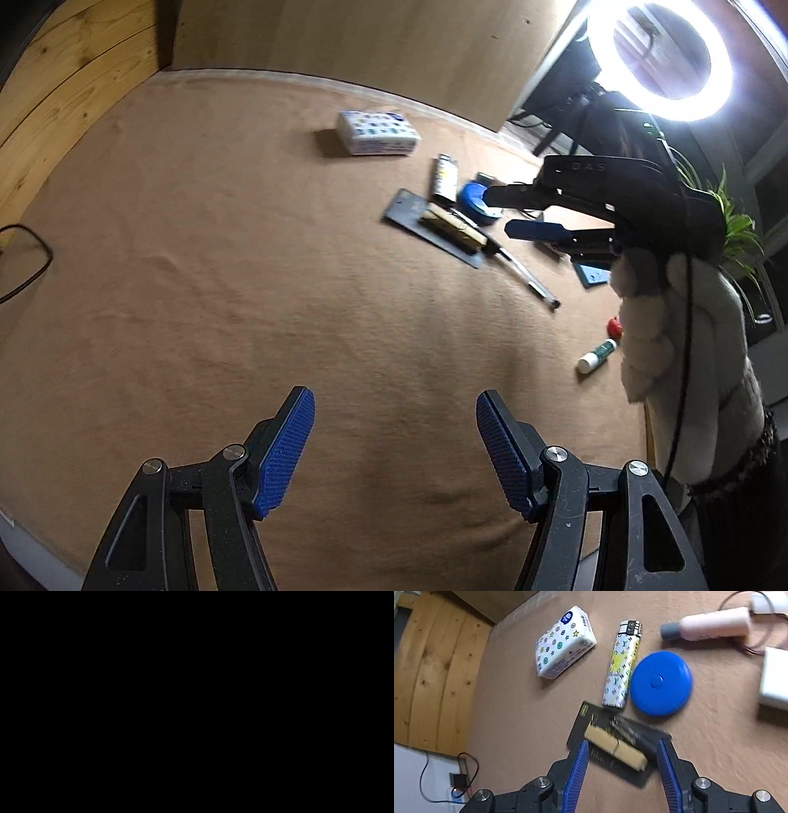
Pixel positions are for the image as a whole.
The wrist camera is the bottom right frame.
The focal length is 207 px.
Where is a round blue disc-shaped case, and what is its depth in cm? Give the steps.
Pixel: (661, 683)
Endpoints: (660, 650), (660, 717)
Size in pixels = 717 - 650 = 67 px
Actual size ≈ 5.1 cm
Distance = focal length · actual size / size in pixels = 207 · 5.1 / 67 = 15.8 cm
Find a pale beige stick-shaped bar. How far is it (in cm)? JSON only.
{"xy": [616, 750], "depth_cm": 15.8}
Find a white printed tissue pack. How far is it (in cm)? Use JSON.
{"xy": [563, 642], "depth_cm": 20.6}
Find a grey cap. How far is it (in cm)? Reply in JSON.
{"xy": [670, 631], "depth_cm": 15.6}
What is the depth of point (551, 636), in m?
0.221
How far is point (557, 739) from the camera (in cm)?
21.7
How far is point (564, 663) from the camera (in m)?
0.222
